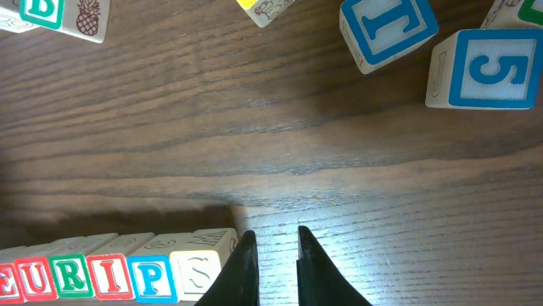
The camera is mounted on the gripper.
Relative to where the hand is now, is the cube located at [76, 17] left or right? Answer in a sentence.
=> In the photo, the cube located at [76, 17] is found to the left of the gripper.
Relative to my fingertips, how far to the side is the block located at [487, 60]? No need to be exact. Answer in a sentence.
=> The left/right displacement of the block located at [487, 60] relative to the tool tip is 3 inches to the right.
How far is the cube located at [76, 17] in front of your fingers, counting only the gripper's forward direction? No need to be exact. Answer in a sentence.
=> The along-axis distance from the fingertips to the cube located at [76, 17] works out to 4 inches.
